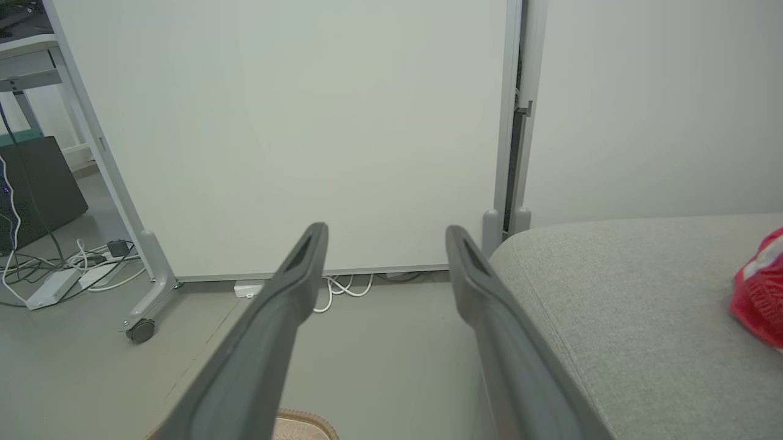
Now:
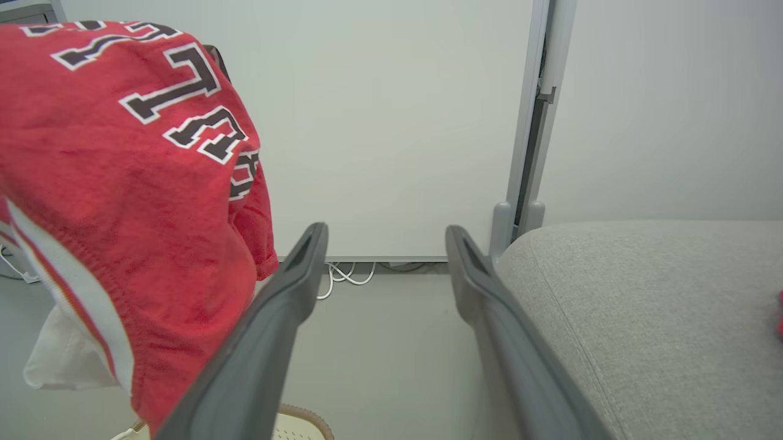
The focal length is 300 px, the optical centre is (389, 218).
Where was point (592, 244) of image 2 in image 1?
[568, 243]
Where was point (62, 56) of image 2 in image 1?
moved
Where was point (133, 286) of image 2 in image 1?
moved
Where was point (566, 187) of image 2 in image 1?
[549, 193]
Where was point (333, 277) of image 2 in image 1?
[332, 290]
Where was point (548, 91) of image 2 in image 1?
[525, 105]
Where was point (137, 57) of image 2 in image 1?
moved
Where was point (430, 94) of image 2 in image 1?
[416, 112]
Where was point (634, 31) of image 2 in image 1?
[600, 46]
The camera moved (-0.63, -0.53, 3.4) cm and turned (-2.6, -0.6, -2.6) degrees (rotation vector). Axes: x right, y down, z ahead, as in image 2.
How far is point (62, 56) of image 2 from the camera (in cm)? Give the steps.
Same point in image 1: it moved, so can't triangulate
Depth by eye ≈ 10.6 cm
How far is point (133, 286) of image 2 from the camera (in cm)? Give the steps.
Same point in image 1: it moved, so can't triangulate
Depth by eye ≈ 11.3 cm
